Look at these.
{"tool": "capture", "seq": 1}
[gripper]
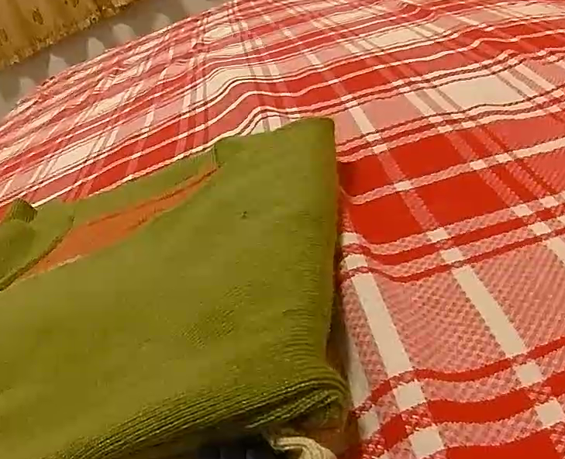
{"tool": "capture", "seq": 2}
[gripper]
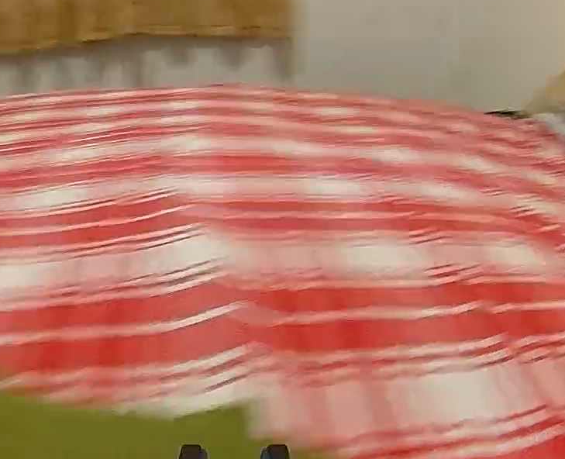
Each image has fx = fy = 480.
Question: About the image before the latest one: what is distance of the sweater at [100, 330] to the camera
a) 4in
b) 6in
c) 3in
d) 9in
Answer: b) 6in

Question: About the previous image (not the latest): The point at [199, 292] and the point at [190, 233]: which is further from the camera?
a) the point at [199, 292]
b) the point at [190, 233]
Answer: b) the point at [190, 233]

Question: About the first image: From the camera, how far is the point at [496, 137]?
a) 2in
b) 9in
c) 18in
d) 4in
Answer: b) 9in

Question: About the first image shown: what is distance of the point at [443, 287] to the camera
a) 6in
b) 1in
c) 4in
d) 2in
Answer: a) 6in

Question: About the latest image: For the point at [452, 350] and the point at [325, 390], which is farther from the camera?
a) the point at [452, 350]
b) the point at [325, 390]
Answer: a) the point at [452, 350]

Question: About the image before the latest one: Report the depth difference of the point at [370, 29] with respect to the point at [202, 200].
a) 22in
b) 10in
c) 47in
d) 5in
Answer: b) 10in

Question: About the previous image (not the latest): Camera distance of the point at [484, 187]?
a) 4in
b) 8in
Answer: b) 8in

